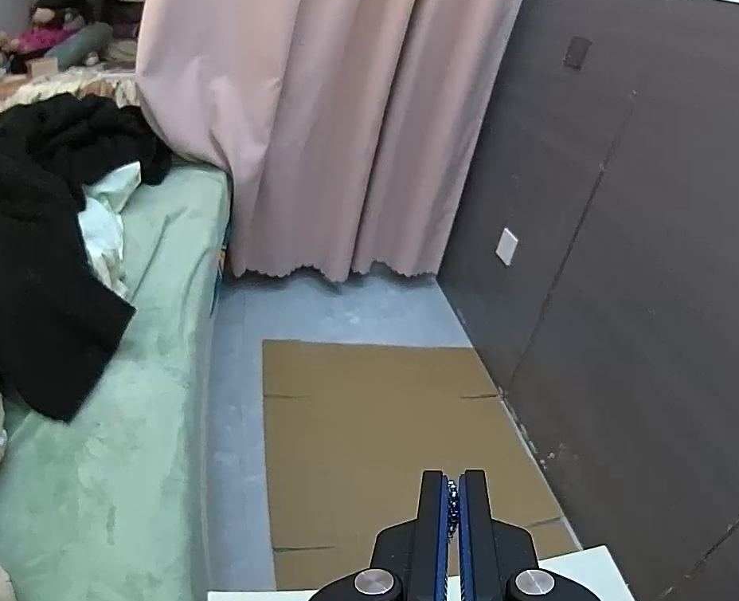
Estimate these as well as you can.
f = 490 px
The estimated depth of the surface at (660, 218) from the camera is 32.4 inches.
The camera sees the surface at (639, 133) at a depth of 34.6 inches.
In this image, the depth of the surface at (409, 567) is roughly 3.1 inches.
